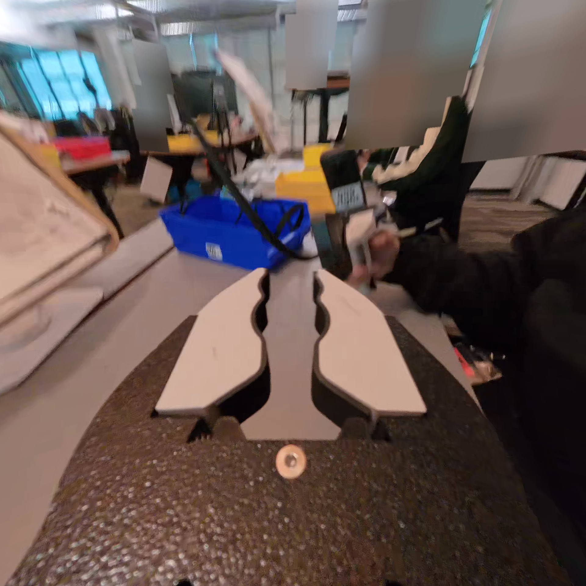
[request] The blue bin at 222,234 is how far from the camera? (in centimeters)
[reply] About 49.8cm.
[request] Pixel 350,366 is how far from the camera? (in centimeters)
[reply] About 7.3cm.
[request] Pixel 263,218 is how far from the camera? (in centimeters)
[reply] About 66.4cm.
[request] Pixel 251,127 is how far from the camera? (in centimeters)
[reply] About 492.0cm.
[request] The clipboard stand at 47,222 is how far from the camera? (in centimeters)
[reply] About 36.2cm.
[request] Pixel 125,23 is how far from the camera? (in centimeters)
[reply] About 492.1cm.
